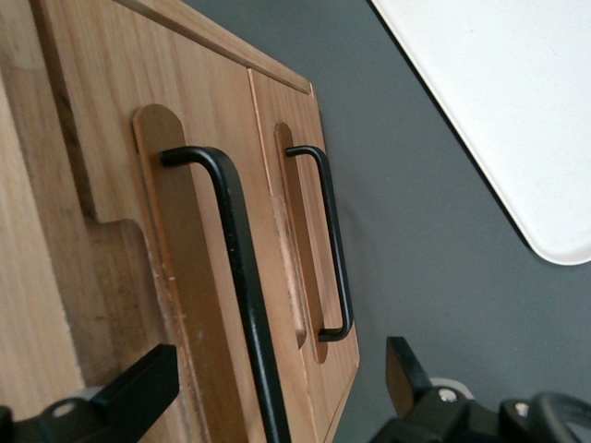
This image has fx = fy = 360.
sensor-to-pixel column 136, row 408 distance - 4 inches
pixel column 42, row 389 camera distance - 5 inches
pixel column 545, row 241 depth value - 14 inches
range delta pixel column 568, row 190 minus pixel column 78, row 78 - 9 inches
